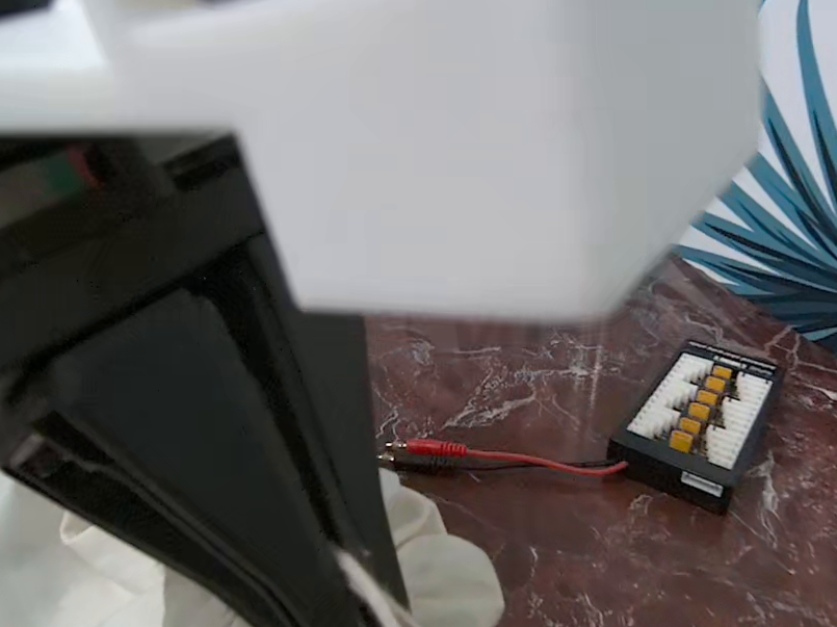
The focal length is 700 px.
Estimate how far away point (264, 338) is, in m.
0.10
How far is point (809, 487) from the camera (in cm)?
38.5
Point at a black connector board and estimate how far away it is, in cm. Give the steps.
Pixel: (691, 435)
Endpoints: (643, 396), (759, 443)
Apparent size = sqrt((759 - 643)^2 + (443 - 396)^2) = 125 px
Actual size: about 6.8 cm
Distance from the camera = focal length * actual size / apparent size = 700 * 6.8 / 125 = 38.1 cm
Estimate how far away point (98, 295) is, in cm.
8.6
